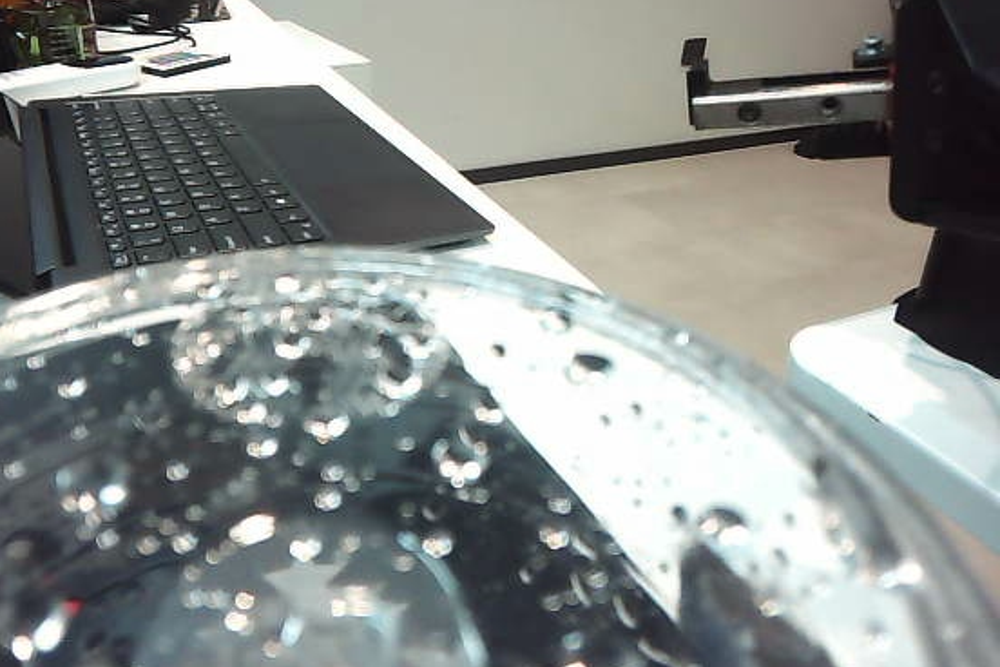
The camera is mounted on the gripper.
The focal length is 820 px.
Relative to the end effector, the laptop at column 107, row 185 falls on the left.
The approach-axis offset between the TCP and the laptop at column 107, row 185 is 36 cm.
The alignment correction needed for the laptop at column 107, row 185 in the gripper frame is 18 cm to the left and 12 cm down.
